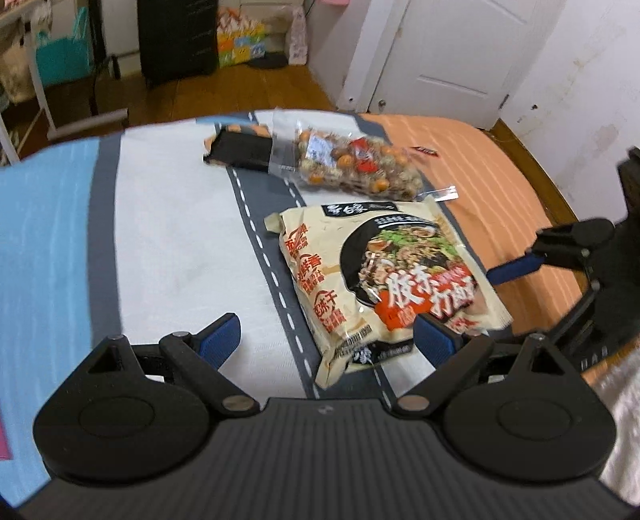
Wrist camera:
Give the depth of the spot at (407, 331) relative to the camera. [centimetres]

18.7 centimetres

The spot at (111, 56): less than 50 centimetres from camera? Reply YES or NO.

NO

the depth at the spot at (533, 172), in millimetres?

1321 millimetres

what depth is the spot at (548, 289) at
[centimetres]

28.5 centimetres

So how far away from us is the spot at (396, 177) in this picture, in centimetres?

30.0 centimetres

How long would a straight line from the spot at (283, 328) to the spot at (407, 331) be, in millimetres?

89 millimetres

